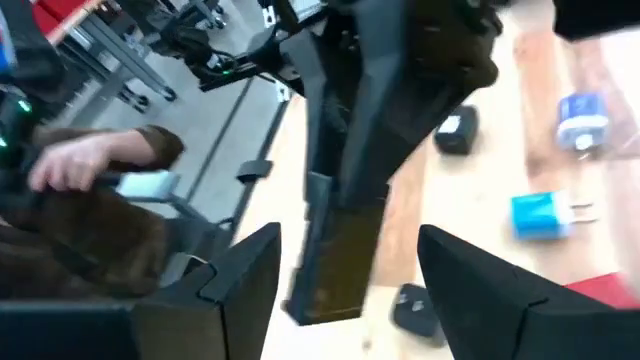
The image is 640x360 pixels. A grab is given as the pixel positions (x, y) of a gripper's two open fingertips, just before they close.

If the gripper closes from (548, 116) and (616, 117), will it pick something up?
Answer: Yes

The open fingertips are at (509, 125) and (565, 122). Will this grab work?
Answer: No

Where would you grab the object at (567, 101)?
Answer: [[543, 130], [621, 127]]

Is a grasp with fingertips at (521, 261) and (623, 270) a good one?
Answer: No

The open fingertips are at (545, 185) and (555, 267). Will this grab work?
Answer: Yes

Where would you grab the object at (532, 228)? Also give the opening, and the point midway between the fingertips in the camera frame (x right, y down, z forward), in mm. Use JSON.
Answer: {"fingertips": [[486, 220], [601, 224]], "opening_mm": 73, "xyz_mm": [167, 31, 246]}

